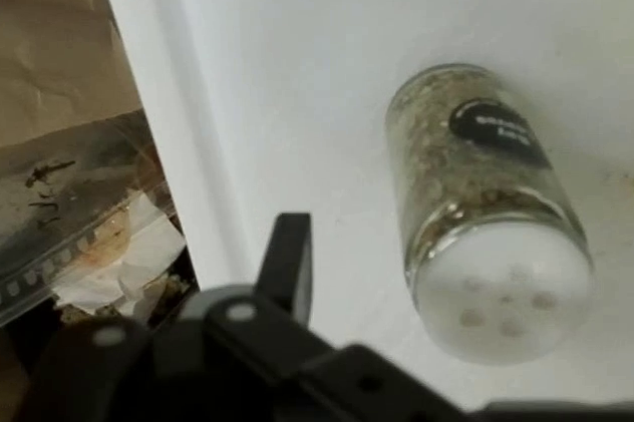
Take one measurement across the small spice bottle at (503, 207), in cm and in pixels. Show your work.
Physical size ≈ 3.9 cm
Edge pixels: (400, 230), (564, 195)
Apparent size = √((564 - 400)² + (230 - 195)²) = 168 px
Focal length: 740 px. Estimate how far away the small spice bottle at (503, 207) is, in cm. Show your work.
Depth = focal length · physical size / apparent size = 740 · 3.9 / 168 = 17.2 cm
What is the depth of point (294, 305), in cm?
12.7
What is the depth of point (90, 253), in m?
0.531
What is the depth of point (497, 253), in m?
0.156
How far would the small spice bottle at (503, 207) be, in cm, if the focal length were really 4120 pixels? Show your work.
Depth = focal length · physical size / apparent size = 4120 · 3.9 / 168 = 95.6 cm
